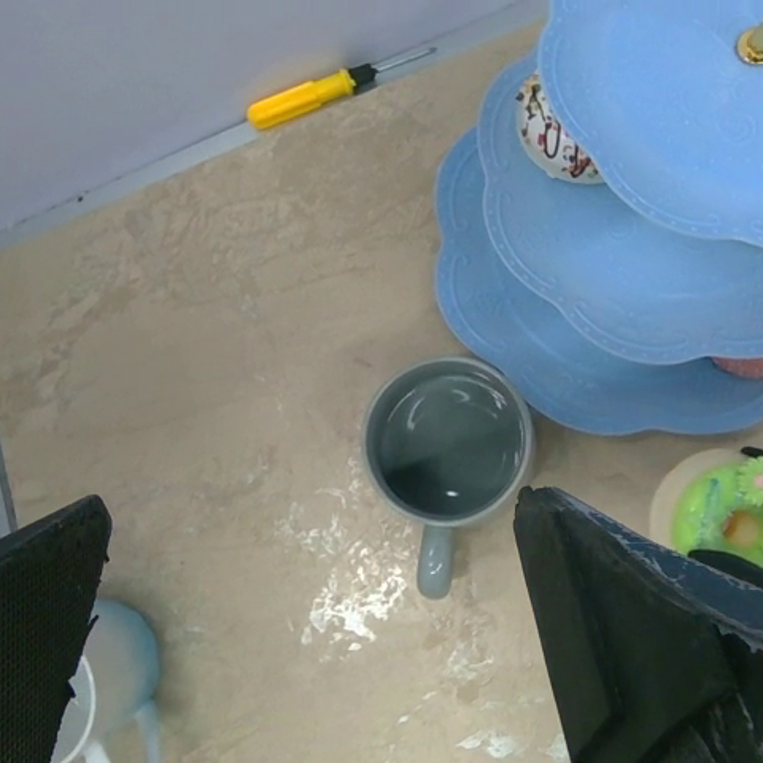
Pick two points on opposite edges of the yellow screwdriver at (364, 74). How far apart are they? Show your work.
True span ≈ 14.6 cm
Endpoints: (249, 120), (433, 47)
Apparent span = √((433 − 249)² + (120 − 47)²) = 198 px
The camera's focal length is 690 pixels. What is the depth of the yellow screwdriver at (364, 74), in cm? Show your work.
Depth = focal length × true span ÷ apparent span = 690 × 14.6 ÷ 198 = 50.9 cm
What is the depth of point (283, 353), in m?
0.477
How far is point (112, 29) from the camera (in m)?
0.417
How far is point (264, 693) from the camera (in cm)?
44.5
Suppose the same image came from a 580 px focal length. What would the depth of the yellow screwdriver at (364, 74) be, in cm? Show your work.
Depth = focal length × true span ÷ apparent span = 580 × 14.6 ÷ 198 = 42.8 cm
